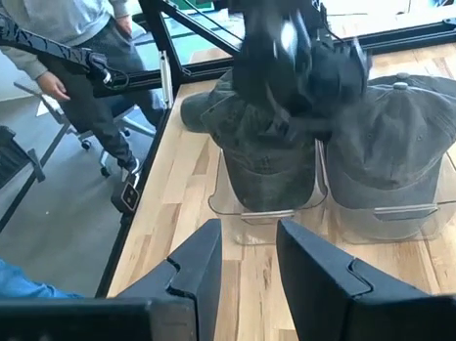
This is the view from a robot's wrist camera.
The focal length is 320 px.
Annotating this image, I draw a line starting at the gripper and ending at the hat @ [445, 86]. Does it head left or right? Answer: right
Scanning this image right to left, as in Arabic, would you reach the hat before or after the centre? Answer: before
